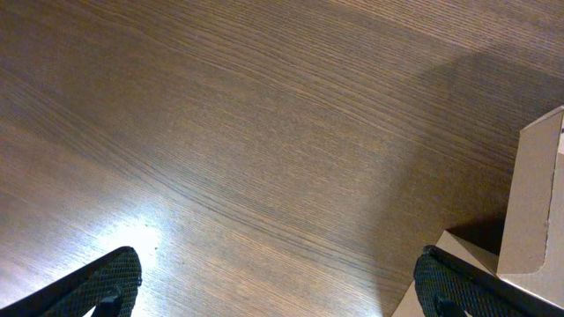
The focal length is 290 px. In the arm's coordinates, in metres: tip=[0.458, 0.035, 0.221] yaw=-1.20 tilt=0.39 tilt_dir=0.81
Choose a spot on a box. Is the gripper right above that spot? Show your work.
Box: at (531, 254)
Going straight down, the gripper lands at: (317, 167)
Offset right in the picture ≈ 0.148 m
Offset up in the picture ≈ -0.038 m
Picture right, in the arm's axes = (cos(yaw), sin(yaw)) = (cos(-1.20), sin(-1.20)) = (0.362, -0.932)
Picture up, in the arm's axes = (-sin(yaw), cos(yaw)) = (0.932, 0.362)
Move = offset right · picture right + offset up · picture up = 0.148 · (0.362, -0.932) + (-0.038) · (0.932, 0.362) = (0.018, -0.152) m
New position = tip + move = (0.458, 0.035) + (0.018, -0.152) = (0.476, -0.117) m
Length of the move = √(0.018² + (-0.152)²) = 0.153 m
Lined up (within 0.02 m)? 0.153 ≥ 0.02, so no
